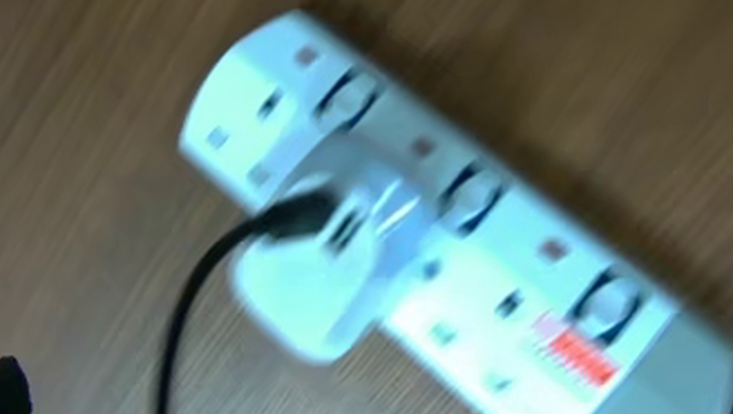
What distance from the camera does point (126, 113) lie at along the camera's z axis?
0.316 meters

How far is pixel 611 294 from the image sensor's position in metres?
0.225

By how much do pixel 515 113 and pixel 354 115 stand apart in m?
0.056

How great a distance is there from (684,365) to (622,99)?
0.280ft

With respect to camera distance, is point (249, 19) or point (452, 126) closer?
point (452, 126)

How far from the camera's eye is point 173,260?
31.4 cm

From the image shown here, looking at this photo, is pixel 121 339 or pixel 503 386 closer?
pixel 503 386

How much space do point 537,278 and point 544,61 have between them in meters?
0.074

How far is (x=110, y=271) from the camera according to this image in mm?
327

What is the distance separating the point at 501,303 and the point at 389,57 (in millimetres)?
98

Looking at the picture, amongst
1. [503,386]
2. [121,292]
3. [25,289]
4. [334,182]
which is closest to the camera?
[334,182]

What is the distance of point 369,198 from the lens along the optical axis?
21.4 centimetres

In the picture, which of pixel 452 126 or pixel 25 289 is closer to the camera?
pixel 452 126

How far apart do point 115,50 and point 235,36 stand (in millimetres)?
62

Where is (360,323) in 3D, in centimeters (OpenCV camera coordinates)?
(-0.2, 3.6, 23.3)

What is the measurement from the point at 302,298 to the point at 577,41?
0.124 metres

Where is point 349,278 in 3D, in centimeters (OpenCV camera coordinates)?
(-0.5, 2.1, 21.9)

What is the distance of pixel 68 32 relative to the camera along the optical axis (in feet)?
1.063

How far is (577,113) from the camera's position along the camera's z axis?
243 millimetres

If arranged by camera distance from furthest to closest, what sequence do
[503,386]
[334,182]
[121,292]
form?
[121,292] → [503,386] → [334,182]

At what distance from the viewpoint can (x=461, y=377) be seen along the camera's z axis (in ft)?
0.803

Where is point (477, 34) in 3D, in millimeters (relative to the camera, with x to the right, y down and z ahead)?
(39, -61, 253)

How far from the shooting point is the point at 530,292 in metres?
0.231
